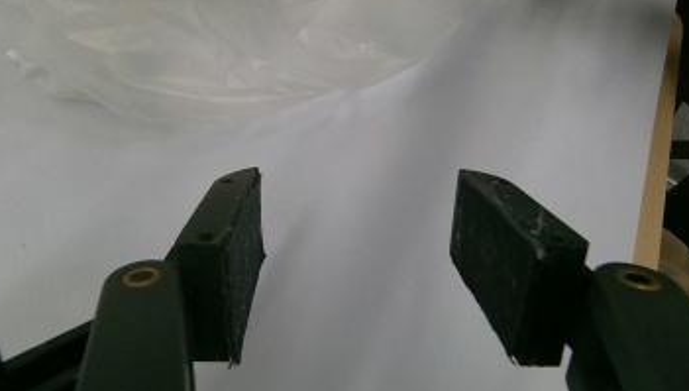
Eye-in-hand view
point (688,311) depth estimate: 6 cm
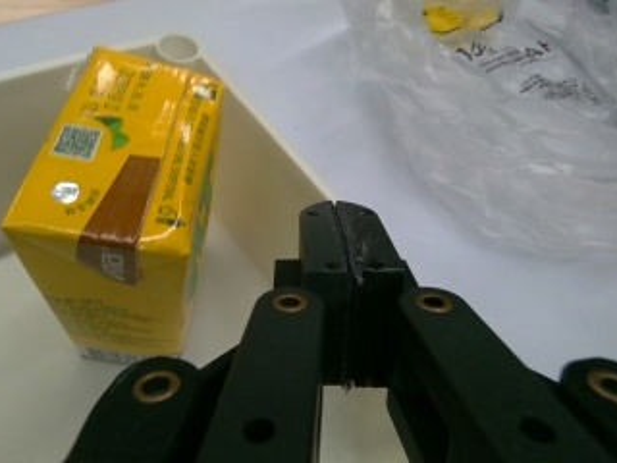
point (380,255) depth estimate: 9 cm
